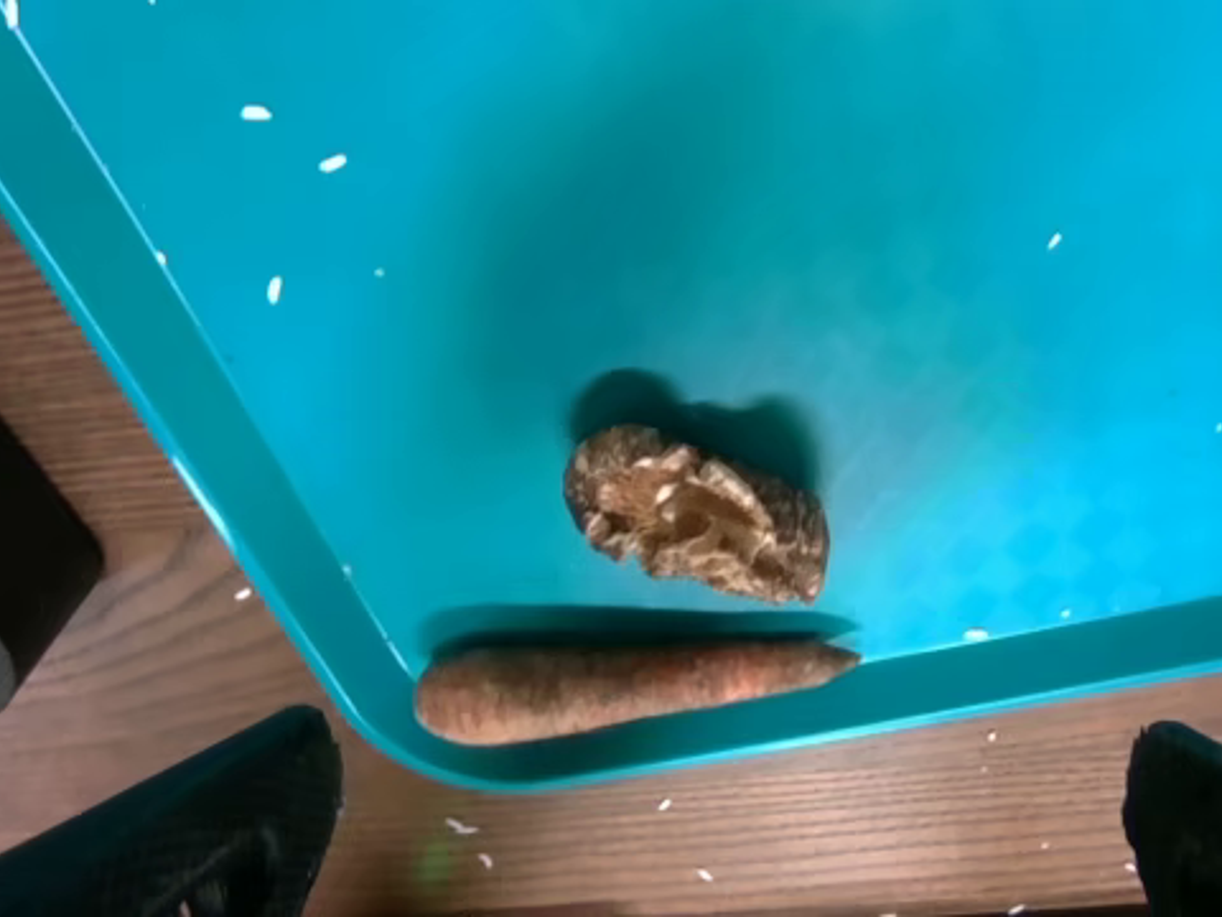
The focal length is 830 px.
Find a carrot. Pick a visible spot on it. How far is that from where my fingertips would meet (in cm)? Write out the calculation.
Where the fingertips would meet: pixel (727, 753), depth ≈ 9.5 cm
Carrot: pixel (505, 696), depth ≈ 22.8 cm
Ahead = object depth - fingertip depth = 22.8 - 9.5 = 13.3 cm
Right of the fingertips ≈ -6.3 cm
Down from the fingertips ≈ 3.2 cm
Straight-line distance = √(ahead² + right² + down²) = √(13.3² + (-6.3)² + 3.2²) = 15.1 cm
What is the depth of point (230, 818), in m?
0.076
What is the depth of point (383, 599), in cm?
24.1
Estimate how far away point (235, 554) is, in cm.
21.5
